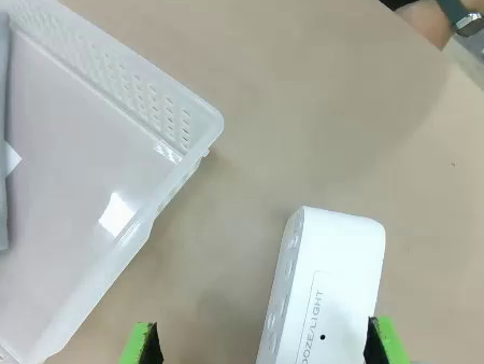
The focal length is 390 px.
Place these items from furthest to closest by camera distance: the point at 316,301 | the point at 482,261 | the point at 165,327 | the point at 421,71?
the point at 421,71, the point at 482,261, the point at 165,327, the point at 316,301

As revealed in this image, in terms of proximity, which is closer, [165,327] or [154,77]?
[154,77]

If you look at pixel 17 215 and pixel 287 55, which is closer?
pixel 17 215

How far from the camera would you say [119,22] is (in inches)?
11.48

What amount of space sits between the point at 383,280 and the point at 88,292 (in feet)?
0.655

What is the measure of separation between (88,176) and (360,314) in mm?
196

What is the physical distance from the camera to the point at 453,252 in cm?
27.7

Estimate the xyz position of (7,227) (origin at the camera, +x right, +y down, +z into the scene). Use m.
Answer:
(-0.167, 0.030, 0.241)

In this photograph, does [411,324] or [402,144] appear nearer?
[411,324]

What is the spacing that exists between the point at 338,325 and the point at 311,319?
0.015 m

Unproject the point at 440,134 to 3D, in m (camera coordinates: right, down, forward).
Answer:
(0.169, -0.043, 0.302)

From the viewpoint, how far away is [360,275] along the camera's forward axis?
0.192m

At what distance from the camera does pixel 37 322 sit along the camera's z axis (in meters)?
0.229

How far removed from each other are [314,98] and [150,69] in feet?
0.458

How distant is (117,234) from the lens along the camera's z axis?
25.1cm

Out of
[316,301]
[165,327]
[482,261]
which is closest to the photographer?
[316,301]

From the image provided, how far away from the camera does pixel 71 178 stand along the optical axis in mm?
255

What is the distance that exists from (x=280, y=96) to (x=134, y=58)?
0.405 ft

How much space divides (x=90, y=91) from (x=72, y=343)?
0.182 m

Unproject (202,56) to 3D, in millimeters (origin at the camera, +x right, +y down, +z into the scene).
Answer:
(-30, -98, 291)

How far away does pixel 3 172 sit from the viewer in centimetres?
24.0

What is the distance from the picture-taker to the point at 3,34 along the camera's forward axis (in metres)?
0.262

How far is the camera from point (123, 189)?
25.8cm
